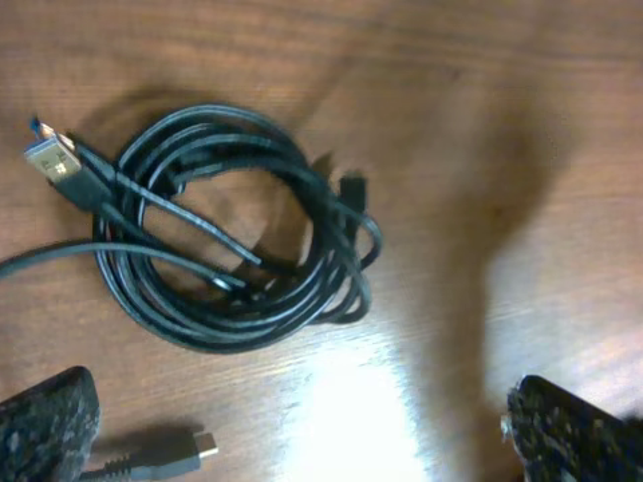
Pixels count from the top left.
Query: Find the distance between the surface at (395, 81) and the camera. I need it in centimeters. No need to be exact. Use a full sentence.
Result: From the lens, the surface at (395, 81) is about 27 cm away.
Query: The surface at (48, 289) further away than the surface at (316, 352)? Yes or no?
Result: No.
Query: Give an estimate of the distance between the surface at (294, 212) and the surface at (540, 371). I need it in centimeters. No need to be exact. Use a full sentence.
Result: The vector from the surface at (294, 212) to the surface at (540, 371) has a length of 24 cm.
Query: What distance separates the surface at (252, 62) from the surface at (316, 352), in centimeters? No need to be exact. Use a full sentence.
Result: The surface at (316, 352) lies at a distance from the surface at (252, 62) of about 16 cm.
Query: How far is the surface at (284, 273) from me, looking through this camera, in centimeters? No need to be exact. Use a full sentence.
Result: The surface at (284, 273) lies at roughly 24 cm from the camera.
Query: Depth estimate for the surface at (540, 371), please. I need it in centimeters. No need to be exact. Use a full sentence.
Result: From the viewpoint of this photo, the surface at (540, 371) is 34 cm away.
Query: Judge whether the surface at (294, 212) lies more than 18 cm away from the camera. Yes or no?
Result: Yes.
